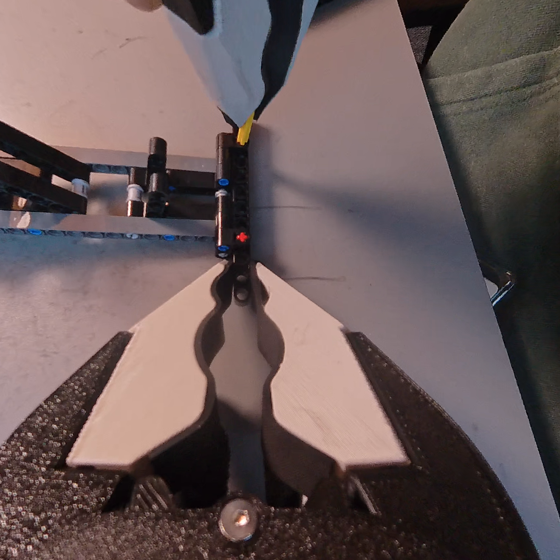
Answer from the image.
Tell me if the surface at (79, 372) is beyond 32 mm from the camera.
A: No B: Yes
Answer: B
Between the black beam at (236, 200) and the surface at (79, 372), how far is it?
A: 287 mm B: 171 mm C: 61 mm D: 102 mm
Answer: D
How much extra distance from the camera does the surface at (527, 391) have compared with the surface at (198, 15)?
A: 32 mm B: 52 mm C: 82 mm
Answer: C
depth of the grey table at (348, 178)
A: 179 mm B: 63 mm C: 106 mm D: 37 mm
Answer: A
